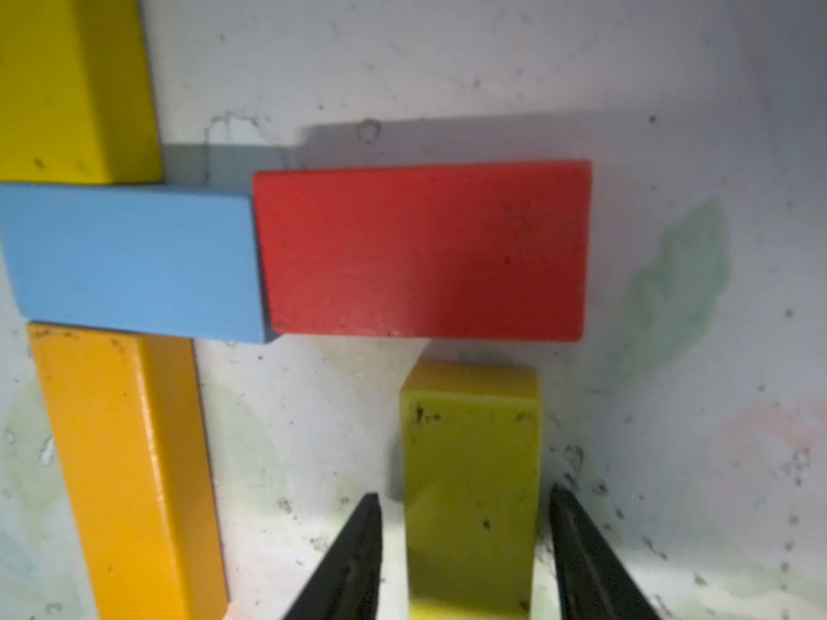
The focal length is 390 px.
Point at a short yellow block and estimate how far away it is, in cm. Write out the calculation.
Location: (472, 436)
Endpoints: (404, 490), (539, 490)
Apparent size = 539 - 404 = 135 px
Real size ≈ 2.9 cm
Depth = focal length * real size / apparent size = 390 * 2.9 / 135 = 8.4 cm
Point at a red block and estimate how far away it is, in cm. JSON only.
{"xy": [426, 251], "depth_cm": 6.9}
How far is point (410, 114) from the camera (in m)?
0.078
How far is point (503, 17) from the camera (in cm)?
7.2
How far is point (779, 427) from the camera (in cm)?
8.2
